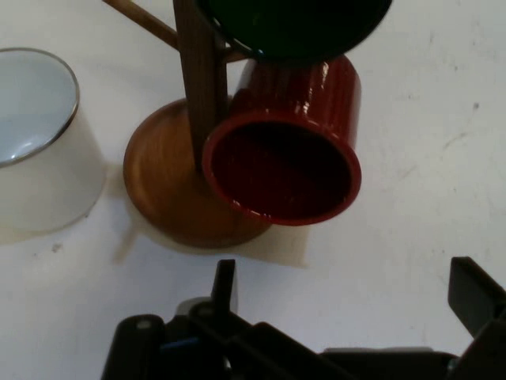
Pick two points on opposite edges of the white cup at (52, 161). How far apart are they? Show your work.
Real size ≈ 13.5 cm
Opposite edges: (52, 55), (52, 229)
Size in pixels = 229 − 55 = 174 px
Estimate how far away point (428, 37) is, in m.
0.511
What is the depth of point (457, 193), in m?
0.408
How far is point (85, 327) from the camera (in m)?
0.347
